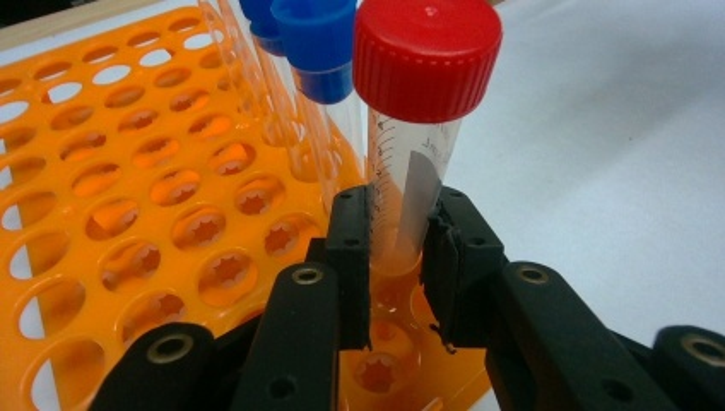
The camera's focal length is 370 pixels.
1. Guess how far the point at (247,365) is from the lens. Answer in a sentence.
Relative to the camera, the point at (247,365) sits at a depth of 5.1 cm.
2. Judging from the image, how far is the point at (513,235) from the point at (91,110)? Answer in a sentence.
Between the point at (513,235) and the point at (91,110), the distance is 19.9 cm.
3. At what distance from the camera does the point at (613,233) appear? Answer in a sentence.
In this image, the depth of the point at (613,233) is roughly 16.9 cm.
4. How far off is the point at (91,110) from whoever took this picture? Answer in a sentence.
Looking through the camera, the point at (91,110) is about 16.3 cm away.
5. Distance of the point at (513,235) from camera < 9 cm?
nope
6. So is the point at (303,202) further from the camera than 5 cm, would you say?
yep
